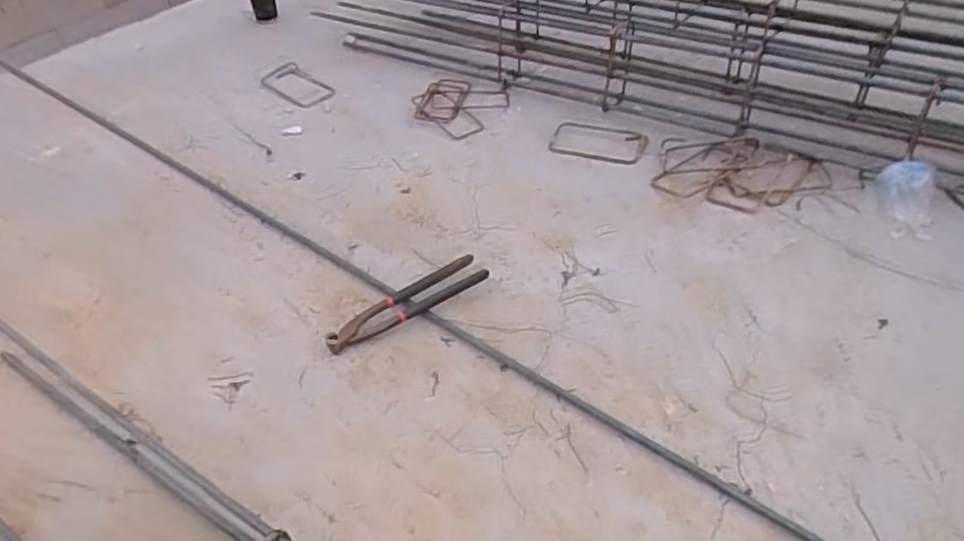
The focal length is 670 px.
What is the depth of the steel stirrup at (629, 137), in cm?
113.6
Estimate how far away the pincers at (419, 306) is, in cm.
85.0
